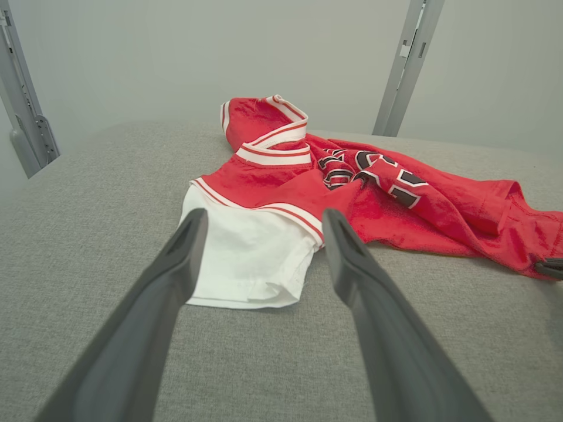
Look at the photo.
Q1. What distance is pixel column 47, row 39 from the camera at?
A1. 25.4 inches

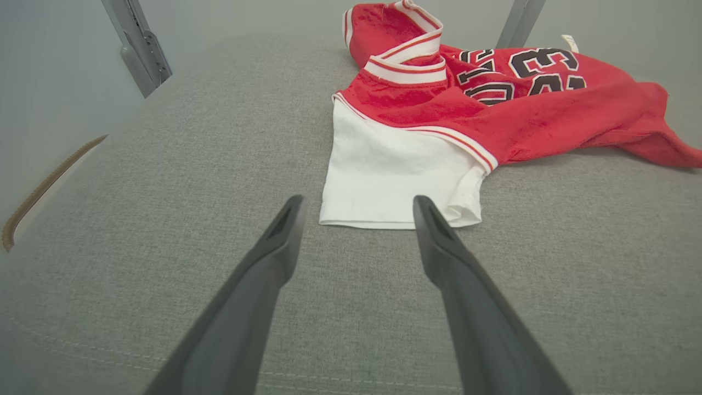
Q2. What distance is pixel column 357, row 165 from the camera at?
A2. 8.9 inches

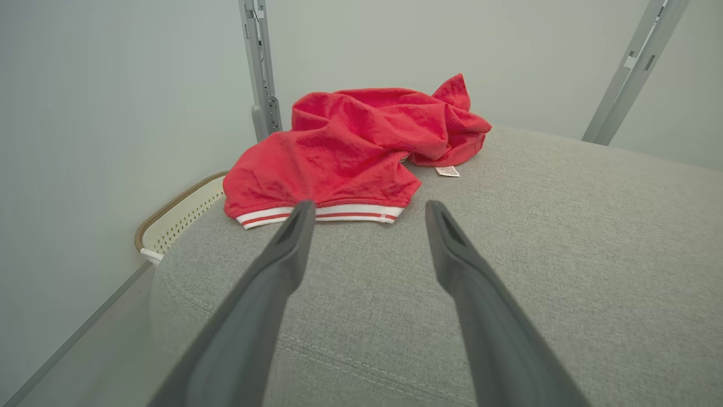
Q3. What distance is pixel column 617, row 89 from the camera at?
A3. 26.1 inches

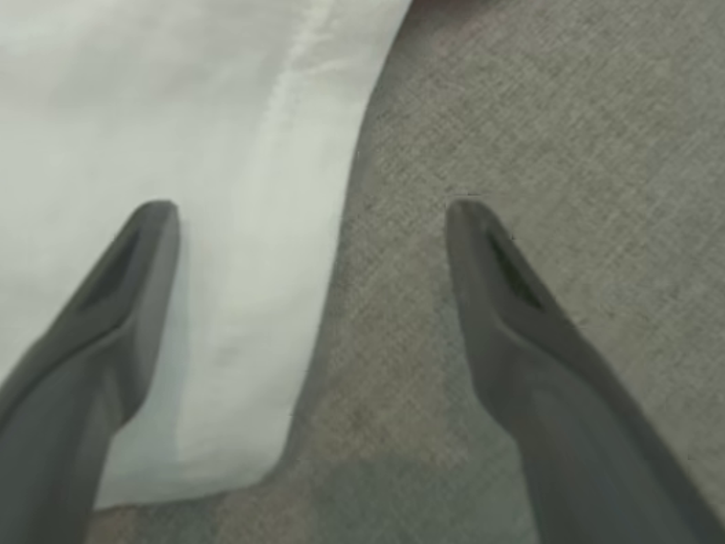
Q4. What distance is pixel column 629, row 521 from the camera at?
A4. 2.6 inches

